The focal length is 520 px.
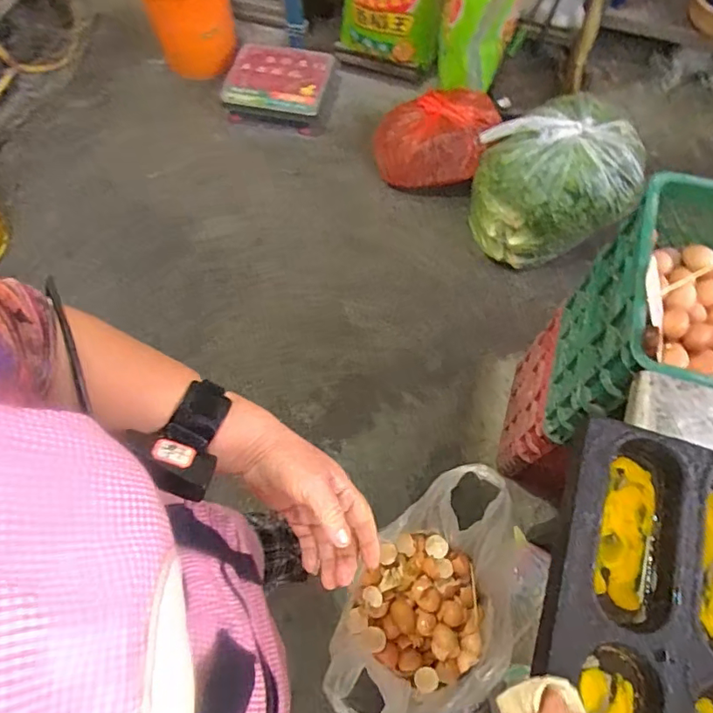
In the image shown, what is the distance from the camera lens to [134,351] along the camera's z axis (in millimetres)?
399

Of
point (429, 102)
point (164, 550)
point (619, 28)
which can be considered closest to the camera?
point (164, 550)

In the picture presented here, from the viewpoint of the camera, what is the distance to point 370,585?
0.919 metres

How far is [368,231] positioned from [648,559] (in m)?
1.330

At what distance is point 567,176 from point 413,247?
1.619 feet

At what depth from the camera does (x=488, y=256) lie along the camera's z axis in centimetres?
157.3

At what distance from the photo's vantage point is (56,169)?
171.1cm

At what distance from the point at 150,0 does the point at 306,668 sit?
6.396 ft

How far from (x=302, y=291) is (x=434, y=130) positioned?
0.652 m

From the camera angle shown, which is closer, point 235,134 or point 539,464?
point 539,464

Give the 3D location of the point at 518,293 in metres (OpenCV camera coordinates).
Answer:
(0.472, -0.185, 1.501)

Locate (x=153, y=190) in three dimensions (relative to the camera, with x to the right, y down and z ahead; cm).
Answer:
(-67.7, -55.2, 171.6)

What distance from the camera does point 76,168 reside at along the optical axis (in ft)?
5.676

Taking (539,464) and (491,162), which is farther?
(491,162)

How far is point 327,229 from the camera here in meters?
1.676

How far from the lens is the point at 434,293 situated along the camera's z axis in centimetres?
155.5

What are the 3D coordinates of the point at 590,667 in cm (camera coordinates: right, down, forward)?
(22.0, 29.2, 48.5)

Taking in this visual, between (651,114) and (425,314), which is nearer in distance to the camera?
(425,314)

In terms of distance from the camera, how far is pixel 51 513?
0.230 metres

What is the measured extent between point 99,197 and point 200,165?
35.6 centimetres

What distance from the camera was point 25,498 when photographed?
222 mm

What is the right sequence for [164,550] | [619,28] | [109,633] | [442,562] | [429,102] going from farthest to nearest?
1. [619,28]
2. [429,102]
3. [442,562]
4. [164,550]
5. [109,633]

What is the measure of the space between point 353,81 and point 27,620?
78.16 inches
